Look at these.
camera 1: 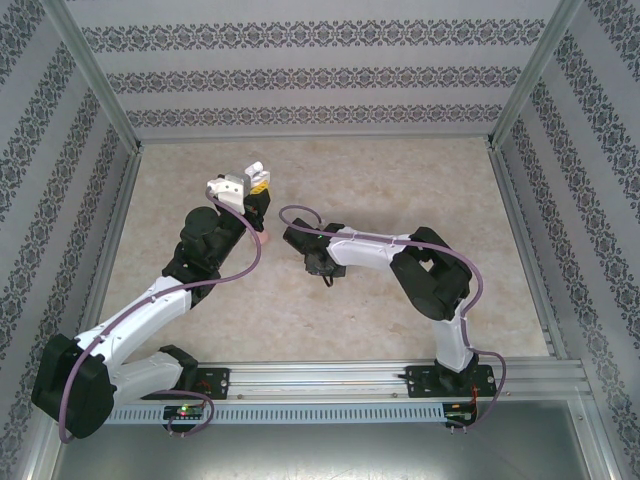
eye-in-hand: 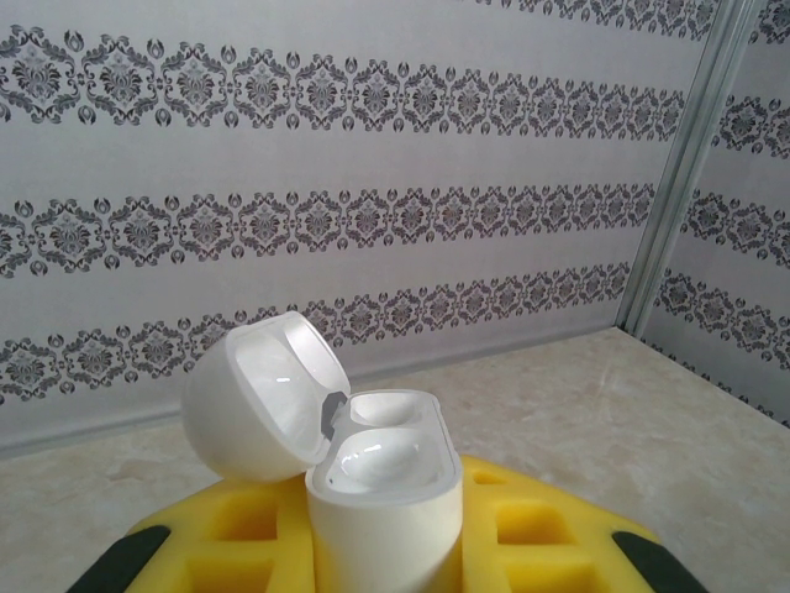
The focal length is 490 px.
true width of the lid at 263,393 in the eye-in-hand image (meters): 0.021
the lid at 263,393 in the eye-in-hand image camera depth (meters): 0.067
